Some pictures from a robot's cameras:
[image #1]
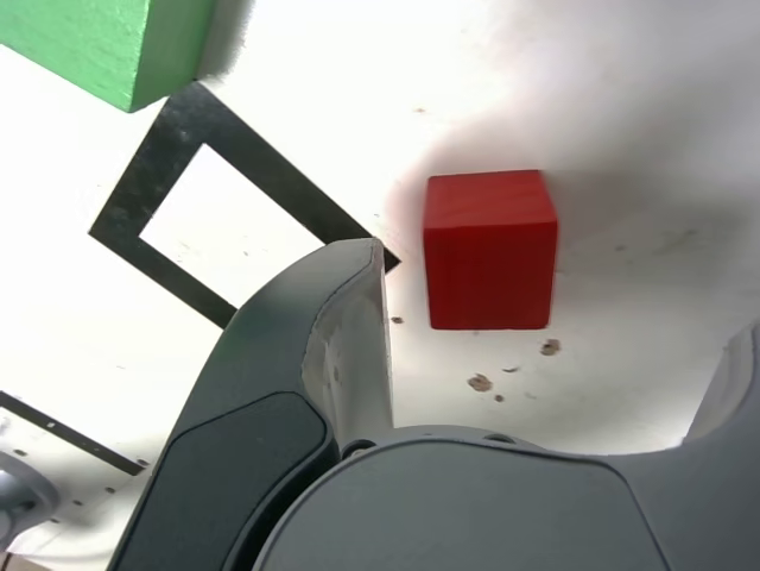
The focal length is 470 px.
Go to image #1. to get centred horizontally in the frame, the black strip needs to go right.
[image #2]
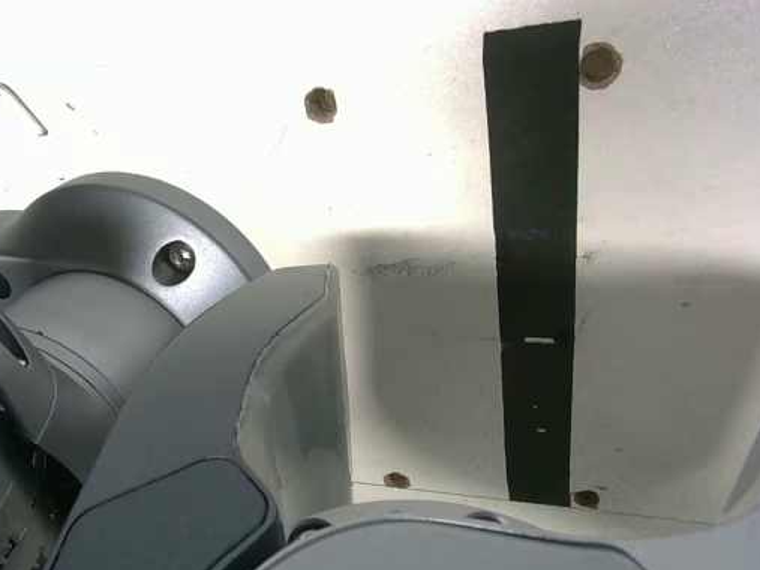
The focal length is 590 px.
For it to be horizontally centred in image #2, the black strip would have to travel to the left.
